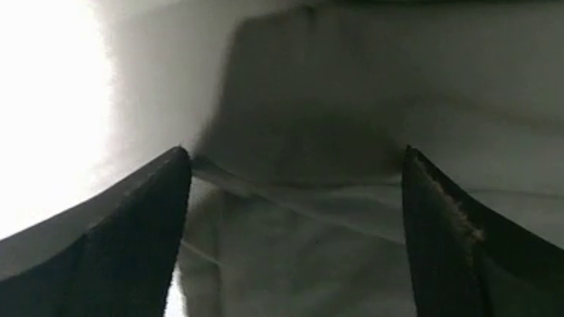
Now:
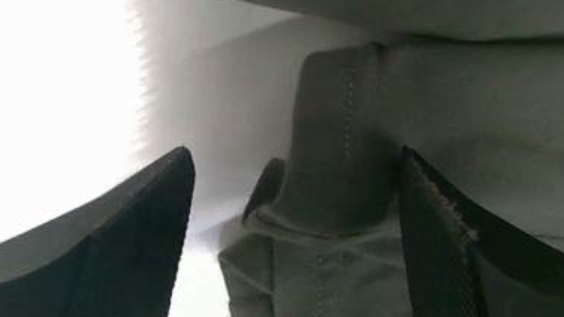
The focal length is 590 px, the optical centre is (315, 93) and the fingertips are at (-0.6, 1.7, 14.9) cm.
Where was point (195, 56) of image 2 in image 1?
[120, 22]
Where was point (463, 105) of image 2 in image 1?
[395, 65]
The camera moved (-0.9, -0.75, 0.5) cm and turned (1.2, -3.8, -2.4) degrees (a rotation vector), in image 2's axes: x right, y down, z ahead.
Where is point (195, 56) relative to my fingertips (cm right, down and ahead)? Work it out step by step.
In image 1: (120, 22)
Lens distortion: small
Without the rotation = (120, 22) rotated by (-1.2, 3.8, 2.4) degrees = (166, 29)
Shift in x = 166 - 195 = -29 px
Pixels from centre = 166 - 315 = -149 px
Depth = (focal length × move right - pixels from centre × move ahead) / shift = (590 × (-0.9) - (-149) × 0.5) / (-29) = (-531 - (-74.5)) / (-29) = -456.5 / (-29) = 15.7 cm
Right of the camera = (x - centre x) × depth / focal length = (195 - 315) × 15.7 / 590 = -3.2 cm
Down from the camera = (y - centre y) × depth / focal length = (56 - 93) × 15.7 / 590 = -1.0 cm
From the fingertips = (right, down, depth) - fingertips = (-3.2, -1.0, 15.7) - (-0.6, 1.7, 14.9) = (-2.6, -2.7, 0.8) cm
Between the fingers? no
